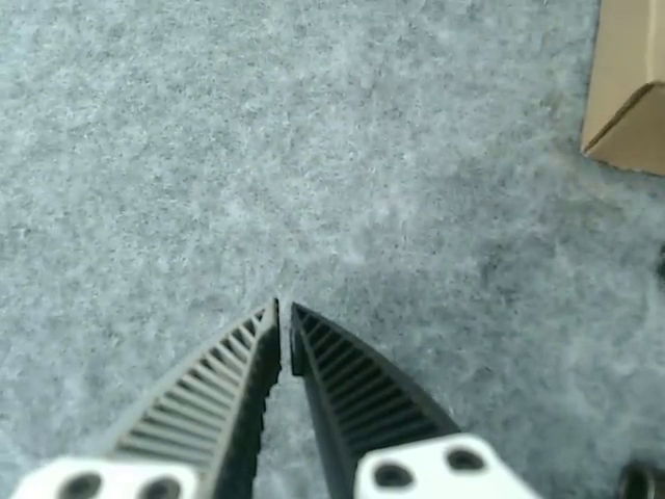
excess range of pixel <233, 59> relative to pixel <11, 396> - 1 inch
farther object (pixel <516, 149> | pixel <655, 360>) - pixel <516, 149>
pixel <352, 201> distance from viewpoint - 6 inches
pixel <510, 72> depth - 7 inches
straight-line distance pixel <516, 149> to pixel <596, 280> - 2 inches
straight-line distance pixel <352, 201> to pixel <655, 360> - 4 inches
